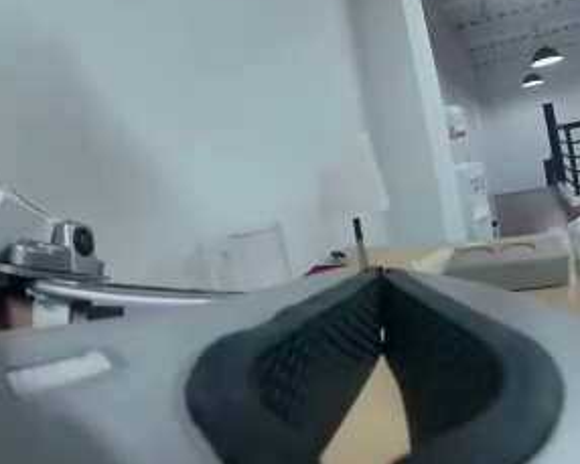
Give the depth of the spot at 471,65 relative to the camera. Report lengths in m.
3.69
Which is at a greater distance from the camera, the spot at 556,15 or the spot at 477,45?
spot at 477,45
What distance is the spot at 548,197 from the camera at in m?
2.98
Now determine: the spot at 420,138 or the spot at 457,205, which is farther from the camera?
spot at 457,205
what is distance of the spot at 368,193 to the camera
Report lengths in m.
0.59
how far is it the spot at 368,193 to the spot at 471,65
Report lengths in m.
4.73
